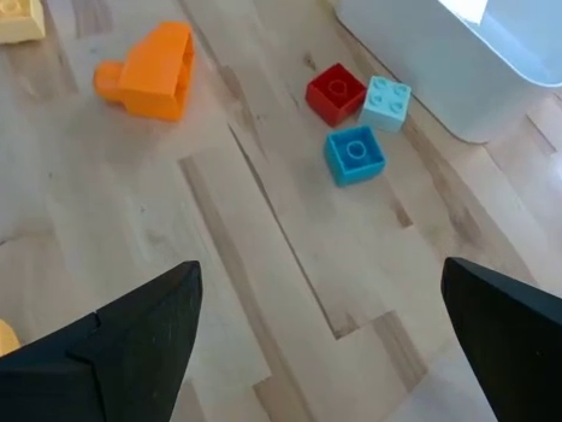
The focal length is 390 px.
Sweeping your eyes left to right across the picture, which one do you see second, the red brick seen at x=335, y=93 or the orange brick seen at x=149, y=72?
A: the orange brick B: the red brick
B
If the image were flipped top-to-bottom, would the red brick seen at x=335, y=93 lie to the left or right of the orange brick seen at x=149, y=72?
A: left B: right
B
